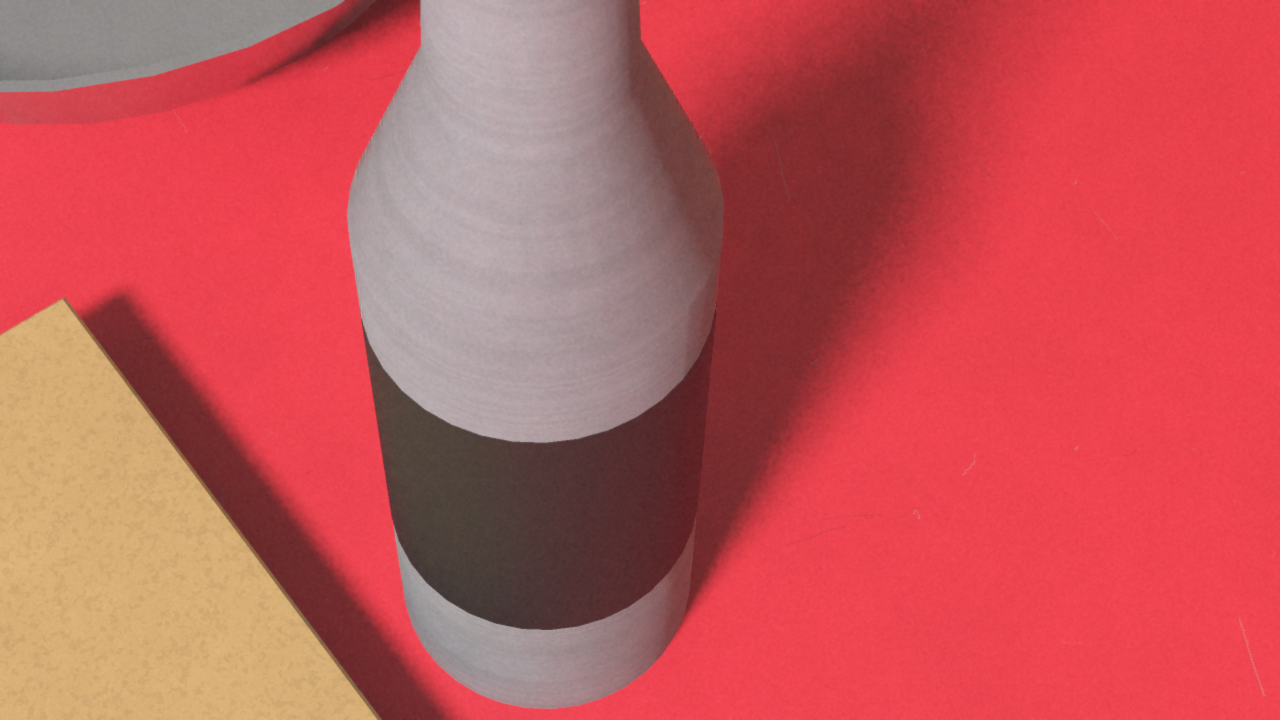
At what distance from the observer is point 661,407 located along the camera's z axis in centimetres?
39.4

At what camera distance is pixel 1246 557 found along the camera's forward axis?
1.667 ft

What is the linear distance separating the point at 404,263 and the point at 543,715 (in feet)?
0.495

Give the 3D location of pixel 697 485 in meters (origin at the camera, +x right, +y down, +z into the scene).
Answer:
(0.011, 0.023, 0.450)

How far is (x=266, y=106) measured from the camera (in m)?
0.561

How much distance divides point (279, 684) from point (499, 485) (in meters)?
0.089

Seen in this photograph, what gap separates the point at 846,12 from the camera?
57.8cm

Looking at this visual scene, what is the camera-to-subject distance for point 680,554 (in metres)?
0.461

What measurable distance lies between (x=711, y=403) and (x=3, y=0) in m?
0.197

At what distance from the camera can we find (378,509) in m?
0.509

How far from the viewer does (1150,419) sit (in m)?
0.524

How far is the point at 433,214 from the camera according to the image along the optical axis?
35.5 centimetres

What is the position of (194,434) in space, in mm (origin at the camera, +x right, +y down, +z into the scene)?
(-96, 16, 517)

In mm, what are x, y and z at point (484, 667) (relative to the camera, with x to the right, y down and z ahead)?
(-31, 61, 475)

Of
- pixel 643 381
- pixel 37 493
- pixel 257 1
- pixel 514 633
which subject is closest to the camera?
pixel 643 381

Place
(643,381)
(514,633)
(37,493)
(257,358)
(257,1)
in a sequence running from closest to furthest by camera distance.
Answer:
(643,381) → (514,633) → (37,493) → (257,358) → (257,1)

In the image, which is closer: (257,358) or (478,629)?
(478,629)

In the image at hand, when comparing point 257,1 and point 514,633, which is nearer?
point 514,633

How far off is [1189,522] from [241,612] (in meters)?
0.200

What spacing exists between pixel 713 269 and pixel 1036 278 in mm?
179

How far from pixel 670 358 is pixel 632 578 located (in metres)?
0.075

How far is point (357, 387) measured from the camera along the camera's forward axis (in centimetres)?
52.4

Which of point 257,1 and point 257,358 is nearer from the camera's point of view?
point 257,358
